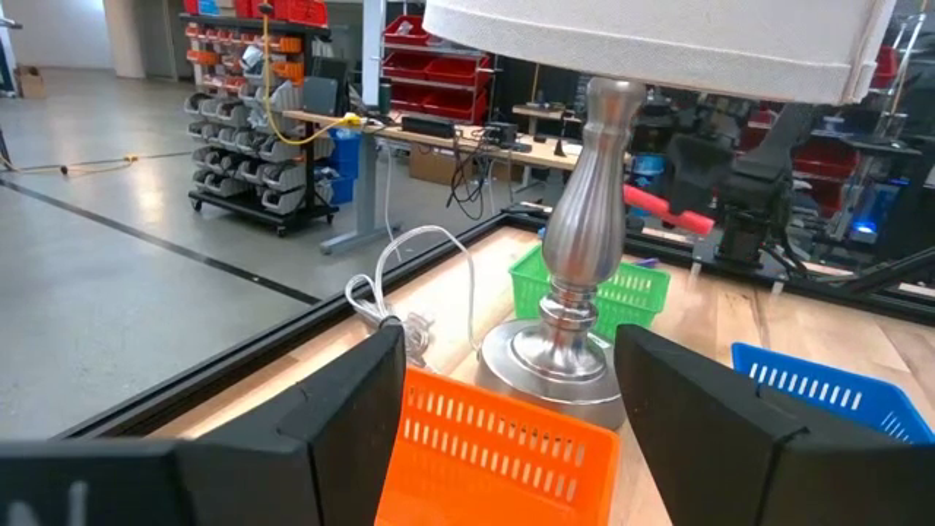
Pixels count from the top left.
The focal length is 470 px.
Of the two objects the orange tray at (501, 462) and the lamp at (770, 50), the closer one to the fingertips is the lamp.
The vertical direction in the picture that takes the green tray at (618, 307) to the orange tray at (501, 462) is down.
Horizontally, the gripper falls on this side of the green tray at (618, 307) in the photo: left
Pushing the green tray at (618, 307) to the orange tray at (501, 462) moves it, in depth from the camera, closer
